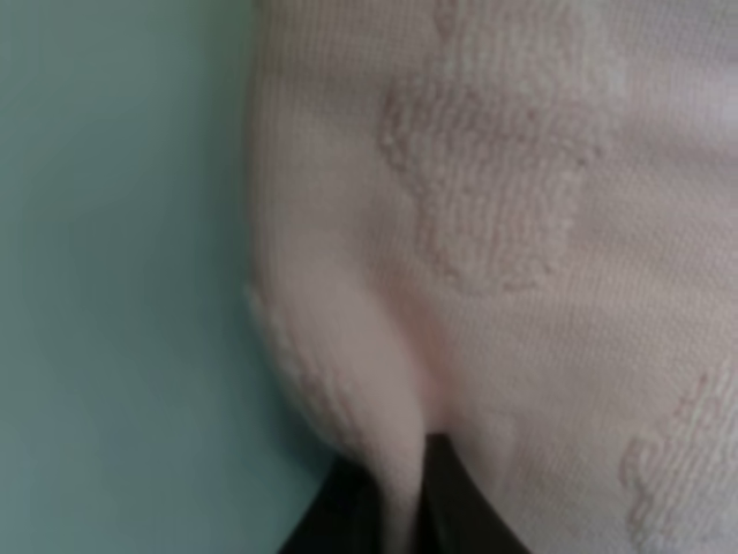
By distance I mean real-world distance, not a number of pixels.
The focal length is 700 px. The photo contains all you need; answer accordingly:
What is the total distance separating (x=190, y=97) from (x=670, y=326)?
80 millimetres

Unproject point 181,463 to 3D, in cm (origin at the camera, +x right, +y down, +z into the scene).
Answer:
(-3.2, 3.1, 12.0)

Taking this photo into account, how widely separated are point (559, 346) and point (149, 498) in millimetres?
74

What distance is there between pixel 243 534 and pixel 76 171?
0.067 m

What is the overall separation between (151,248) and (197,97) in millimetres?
24

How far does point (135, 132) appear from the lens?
103 mm

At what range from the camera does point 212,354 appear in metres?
0.114

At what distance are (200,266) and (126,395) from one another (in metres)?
0.026

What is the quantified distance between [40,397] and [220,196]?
0.045 meters

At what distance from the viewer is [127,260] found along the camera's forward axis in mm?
109

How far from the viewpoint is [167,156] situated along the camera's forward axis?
10.4cm

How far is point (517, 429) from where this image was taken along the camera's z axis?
0.364 ft

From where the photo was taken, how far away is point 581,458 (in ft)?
0.363

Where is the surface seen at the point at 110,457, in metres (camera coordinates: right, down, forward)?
(-0.044, 0.030, 0.119)

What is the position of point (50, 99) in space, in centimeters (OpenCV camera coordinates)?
(-4.6, -2.6, 10.1)

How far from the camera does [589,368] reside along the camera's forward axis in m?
0.109

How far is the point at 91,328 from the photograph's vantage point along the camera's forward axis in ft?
0.367

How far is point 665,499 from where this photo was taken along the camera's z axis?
111 millimetres
